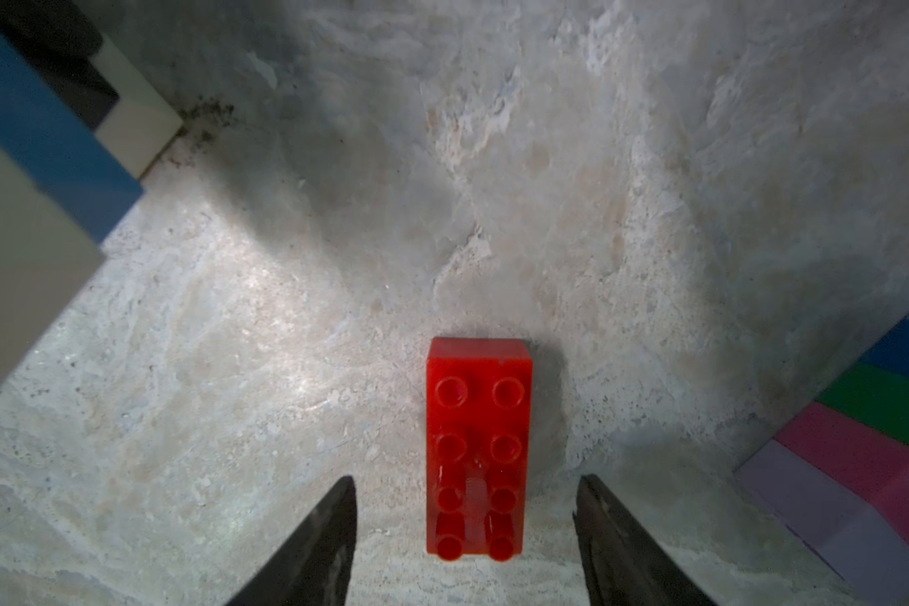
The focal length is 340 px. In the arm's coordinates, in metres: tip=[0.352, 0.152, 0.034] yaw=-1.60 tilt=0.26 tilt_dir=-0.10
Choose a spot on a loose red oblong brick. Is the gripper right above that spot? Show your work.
Loose red oblong brick: at (477, 435)
Spot straight below the gripper: (461, 468)
Error right in the image ≈ 0.005 m
Error up in the image ≈ 0.010 m
Image right, in the arm's axes = (cos(yaw), sin(yaw)) = (cos(-1.60), sin(-1.60)) = (-0.029, -1.000)
Image up, in the arm's axes = (-sin(yaw), cos(yaw)) = (1.000, -0.029)
Move = error right × image right + error up × image up = 0.005 × (-0.029, -1.000) + 0.010 × (1.000, -0.029) = (0.010, -0.005) m
Target = tip + move = (0.352, 0.152) + (0.010, -0.005) = (0.362, 0.147) m
Length of the move = √(0.010² + (-0.005)²) = 0.011 m
Lined up (within 0.02 m)? 0.011 < 0.02, so yes
